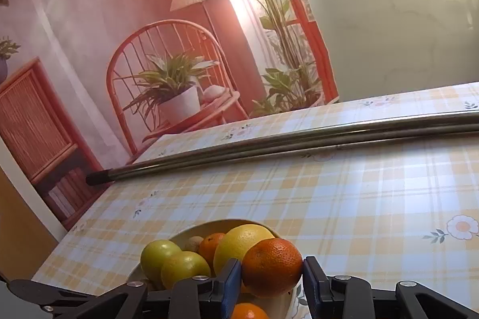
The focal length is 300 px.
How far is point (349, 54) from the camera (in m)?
1.293
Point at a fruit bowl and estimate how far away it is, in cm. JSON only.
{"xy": [277, 307], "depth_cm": 22.2}
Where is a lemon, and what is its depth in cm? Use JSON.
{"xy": [240, 239], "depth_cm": 24.3}
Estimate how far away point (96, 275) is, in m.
0.373
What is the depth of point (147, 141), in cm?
86.9
